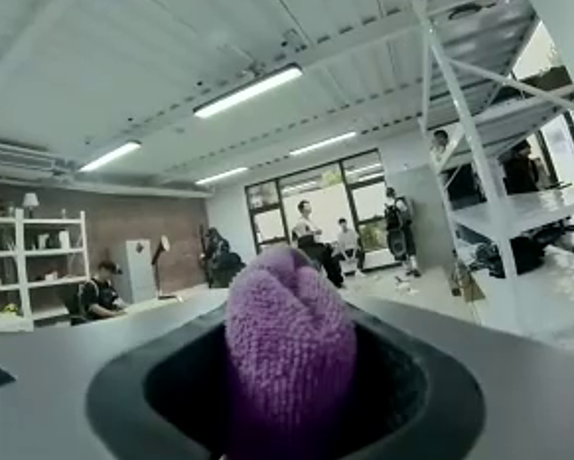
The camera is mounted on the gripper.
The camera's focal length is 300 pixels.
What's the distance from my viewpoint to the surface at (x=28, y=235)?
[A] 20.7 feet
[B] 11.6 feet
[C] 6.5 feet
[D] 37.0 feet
[B]
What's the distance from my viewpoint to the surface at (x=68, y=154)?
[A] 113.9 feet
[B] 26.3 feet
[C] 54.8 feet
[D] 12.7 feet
[D]
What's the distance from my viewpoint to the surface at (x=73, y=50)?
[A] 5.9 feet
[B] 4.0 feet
[A]
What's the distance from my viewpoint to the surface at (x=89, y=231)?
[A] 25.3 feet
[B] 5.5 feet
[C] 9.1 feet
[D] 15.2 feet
[D]
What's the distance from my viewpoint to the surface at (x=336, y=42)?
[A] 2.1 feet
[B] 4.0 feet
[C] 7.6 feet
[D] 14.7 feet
[C]
